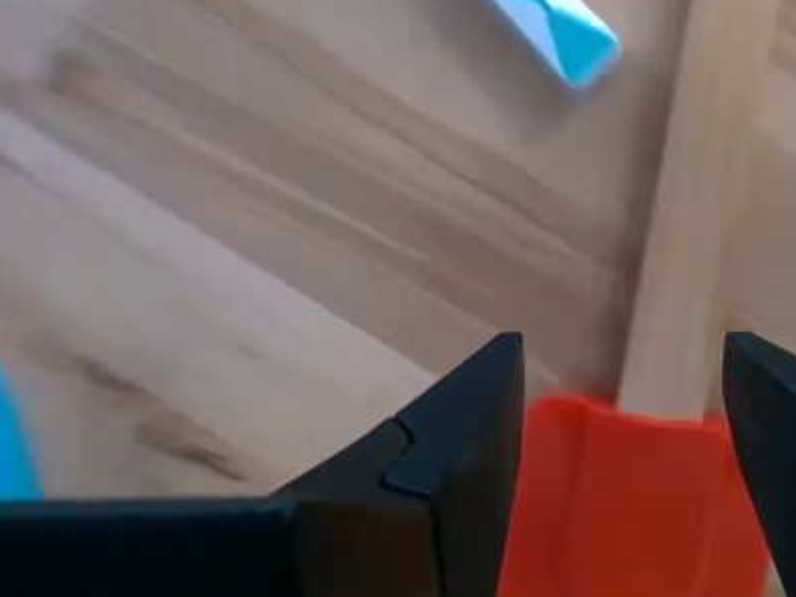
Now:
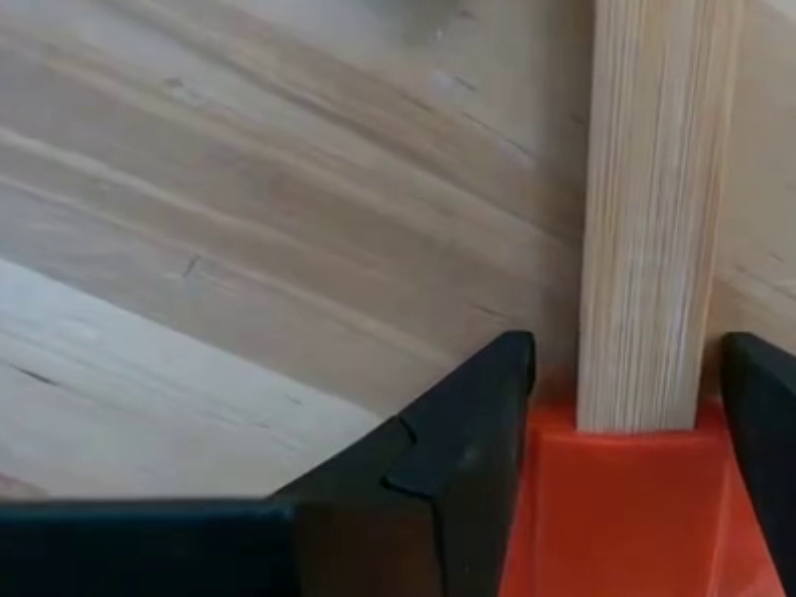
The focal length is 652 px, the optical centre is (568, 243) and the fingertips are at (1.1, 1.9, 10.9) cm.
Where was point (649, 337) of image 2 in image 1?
[677, 345]
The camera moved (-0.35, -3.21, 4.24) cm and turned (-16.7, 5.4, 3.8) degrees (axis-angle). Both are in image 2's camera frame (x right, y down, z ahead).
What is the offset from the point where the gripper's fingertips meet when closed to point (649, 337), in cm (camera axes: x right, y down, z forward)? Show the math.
In image 1: (677, 345)
Lens distortion: small
Corrected for the turn = (677, 345) rotated by (16.7, -5.4, -3.8) degrees = (614, 148)
Parallax in y = 148 - 337 = -189 px
Pixels from centre = 148 - 243 = -95 px
Depth = (focal length * move down - pixels from centre * move ahead) / parallax = (652 * (-3.21) - (-95) * 4.24) / (-189) = (-2092.92 - (-402.8)) / (-189) = -1690.12 / (-189) = 8.9 cm
Right of the camera = (x - centre x) * depth / focal length = (649 - 568) * 8.9 / 652 = 1.1 cm
Down from the camera = (y - centre y) * depth / focal length = (337 - 243) * 8.9 / 652 = 1.3 cm
From the fingertips = (right, down, depth) - fingertips = (1.1, 1.3, 8.9) - (1.1, 1.9, 10.9) = (0.0, -0.6, -2.0) cm
Would closing now pinch that exact spot? maybe
